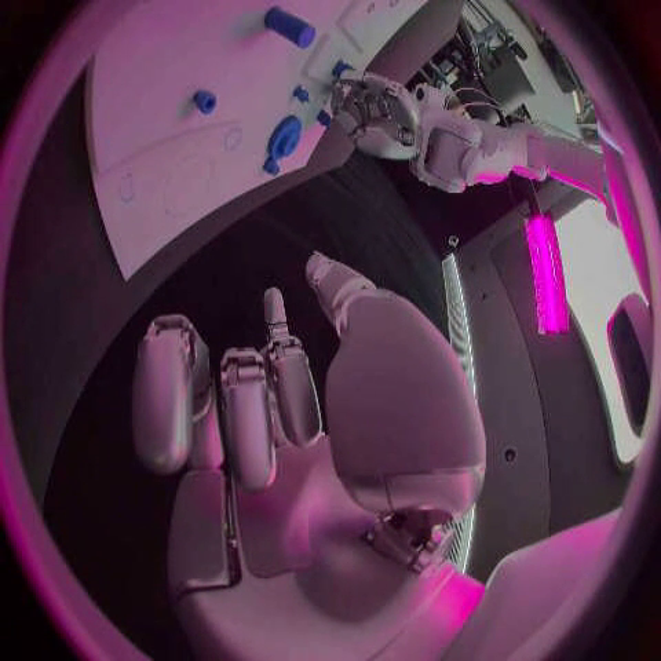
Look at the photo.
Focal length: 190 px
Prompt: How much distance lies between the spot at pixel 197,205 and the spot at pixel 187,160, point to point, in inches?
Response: Approximately 2.4 inches

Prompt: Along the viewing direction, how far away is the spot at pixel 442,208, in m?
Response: Approximately 2.034 meters

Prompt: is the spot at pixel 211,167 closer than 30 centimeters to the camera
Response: Yes

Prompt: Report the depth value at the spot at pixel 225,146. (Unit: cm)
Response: Approximately 14.1 centimeters

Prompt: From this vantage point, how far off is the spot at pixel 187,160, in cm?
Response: Approximately 11.3 centimeters

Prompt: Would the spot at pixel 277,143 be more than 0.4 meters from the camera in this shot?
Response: No

